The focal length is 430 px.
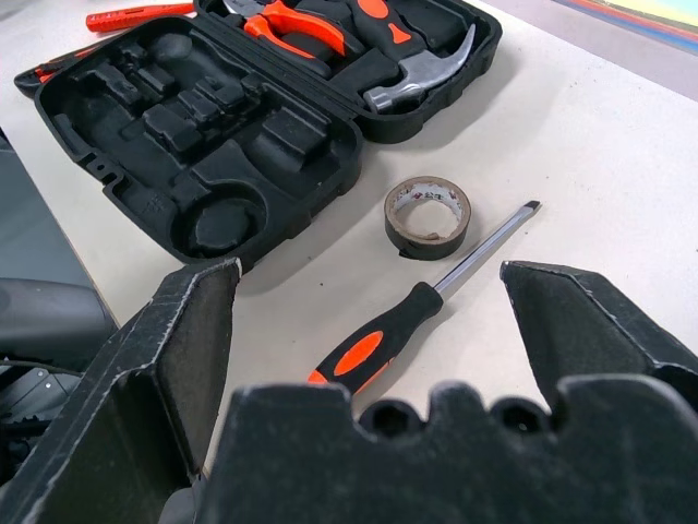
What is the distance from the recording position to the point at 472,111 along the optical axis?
0.29m

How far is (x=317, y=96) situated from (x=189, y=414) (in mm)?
271

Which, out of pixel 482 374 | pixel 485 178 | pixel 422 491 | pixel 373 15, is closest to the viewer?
pixel 422 491

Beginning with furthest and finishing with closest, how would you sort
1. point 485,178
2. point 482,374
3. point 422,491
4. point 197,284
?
1. point 485,178
2. point 482,374
3. point 197,284
4. point 422,491

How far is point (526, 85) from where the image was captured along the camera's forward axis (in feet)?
0.98

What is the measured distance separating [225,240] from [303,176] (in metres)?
0.07

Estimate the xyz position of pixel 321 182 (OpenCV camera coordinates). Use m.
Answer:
(-0.015, -0.050, 0.277)

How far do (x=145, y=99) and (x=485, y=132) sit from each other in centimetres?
25.7

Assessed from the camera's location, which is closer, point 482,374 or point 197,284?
point 197,284

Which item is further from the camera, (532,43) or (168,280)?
(532,43)

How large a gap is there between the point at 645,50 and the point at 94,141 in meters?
0.40

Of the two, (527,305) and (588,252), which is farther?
(588,252)

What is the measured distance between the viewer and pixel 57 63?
363 millimetres

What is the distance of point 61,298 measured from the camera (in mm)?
455

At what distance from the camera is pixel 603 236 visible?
0.24 meters

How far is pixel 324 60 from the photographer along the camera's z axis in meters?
0.33

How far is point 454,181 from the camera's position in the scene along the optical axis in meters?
0.27

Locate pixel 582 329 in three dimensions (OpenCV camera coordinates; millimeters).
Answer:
(40, 11, 72)

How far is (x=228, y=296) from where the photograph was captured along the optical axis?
9.3cm

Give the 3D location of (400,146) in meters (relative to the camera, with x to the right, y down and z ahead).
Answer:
(0.037, -0.076, 0.286)

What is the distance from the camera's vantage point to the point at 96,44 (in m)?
0.41

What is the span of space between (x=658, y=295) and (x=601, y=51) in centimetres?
19.4

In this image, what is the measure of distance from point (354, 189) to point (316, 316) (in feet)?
0.29
